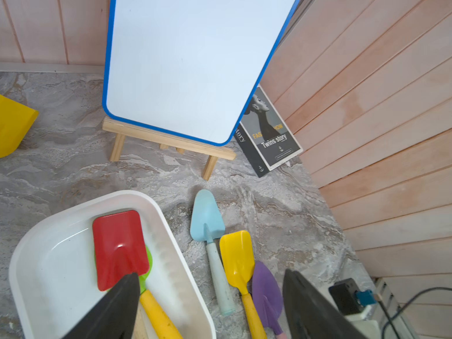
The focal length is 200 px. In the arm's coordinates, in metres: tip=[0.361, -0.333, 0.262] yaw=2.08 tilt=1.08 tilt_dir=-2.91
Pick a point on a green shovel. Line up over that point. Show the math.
Green shovel: at (159, 316)
Spot straight below the gripper: (135, 289)
Gap right in the picture ≈ 0.033 m
Gap up in the picture ≈ -0.030 m
Picture right, in the arm's axes = (cos(yaw), sin(yaw)) = (cos(2.08), sin(2.08)) = (-0.487, 0.873)
Picture up, in the arm's axes = (-sin(yaw), cos(yaw)) = (-0.873, -0.487)
Move = gap right × picture right + gap up × picture up = 0.033 × (-0.487, 0.873) + (-0.030) × (-0.873, -0.487) = (0.010, 0.043) m
Target = tip + move = (0.361, -0.333) + (0.010, 0.043) = (0.371, -0.290) m
Distance to move = √(0.010² + 0.043²) = 0.044 m
Lined up to begin with (within 0.02 m)? 0.044 ≥ 0.02, so no
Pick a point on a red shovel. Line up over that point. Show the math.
Red shovel: at (118, 247)
Spot straight below the gripper: (135, 289)
Gap right in the picture ≈ -0.036 m
Gap up in the picture ≈ 0.049 m
Picture right, in the arm's axes = (cos(yaw), sin(yaw)) = (cos(2.08), sin(2.08)) = (-0.487, 0.873)
Picture up, in the arm's axes = (-sin(yaw), cos(yaw)) = (-0.873, -0.487)
Move = gap right × picture right + gap up × picture up = -0.036 × (-0.487, 0.873) + 0.049 × (-0.873, -0.487) = (-0.025, -0.055) m
Target = tip + move = (0.361, -0.333) + (-0.025, -0.055) = (0.336, -0.388) m
Distance to move = √((-0.025)² + (-0.055)²) = 0.060 m
Lined up to begin with (within 0.02 m)? 0.060 ≥ 0.02, so no
